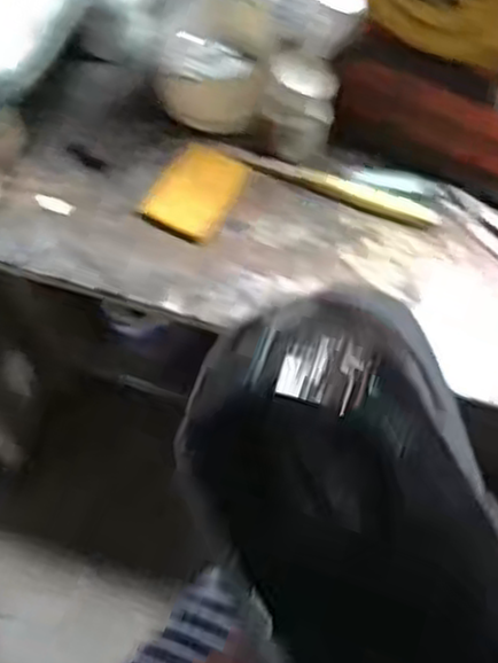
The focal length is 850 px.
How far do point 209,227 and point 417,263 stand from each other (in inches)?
5.87

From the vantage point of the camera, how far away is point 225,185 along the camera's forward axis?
615 millimetres

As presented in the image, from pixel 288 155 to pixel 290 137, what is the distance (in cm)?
1.4

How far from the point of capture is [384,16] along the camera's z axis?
53.3 cm

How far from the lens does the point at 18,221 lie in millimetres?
606

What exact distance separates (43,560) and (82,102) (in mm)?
491

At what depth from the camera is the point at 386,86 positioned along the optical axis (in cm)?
58.5

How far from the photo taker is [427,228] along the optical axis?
59.8 cm

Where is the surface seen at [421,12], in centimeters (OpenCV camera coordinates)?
(11.0, -20.5, 51.4)

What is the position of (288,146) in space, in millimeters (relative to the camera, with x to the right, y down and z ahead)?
(29, -135, 605)

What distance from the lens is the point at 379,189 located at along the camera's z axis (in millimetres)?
608

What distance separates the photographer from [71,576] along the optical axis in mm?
929

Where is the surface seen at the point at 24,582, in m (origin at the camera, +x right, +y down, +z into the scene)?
(-0.217, 0.241, 0.914)

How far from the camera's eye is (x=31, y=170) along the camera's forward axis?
0.611m

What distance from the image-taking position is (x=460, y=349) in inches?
22.41
